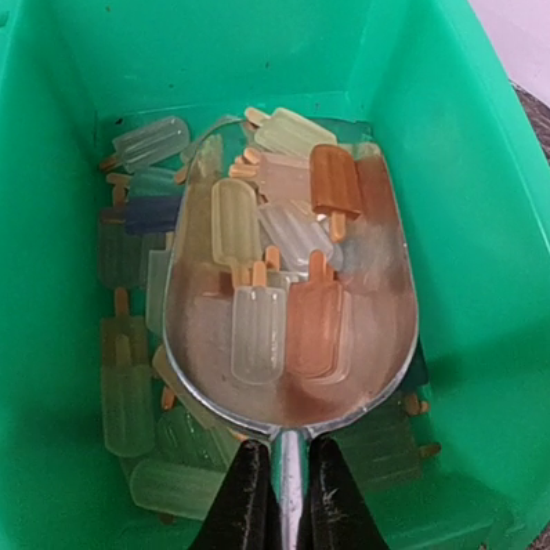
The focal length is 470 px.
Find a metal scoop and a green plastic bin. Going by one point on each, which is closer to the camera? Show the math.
Metal scoop: at (306, 398), depth ≈ 9.7 cm
Green plastic bin: at (318, 14), depth ≈ 14.4 cm
Comparison: 9.7 < 14.4
Closer to the camera: metal scoop
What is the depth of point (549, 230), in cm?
8.4
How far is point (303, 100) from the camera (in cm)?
17.3
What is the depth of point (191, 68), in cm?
15.4
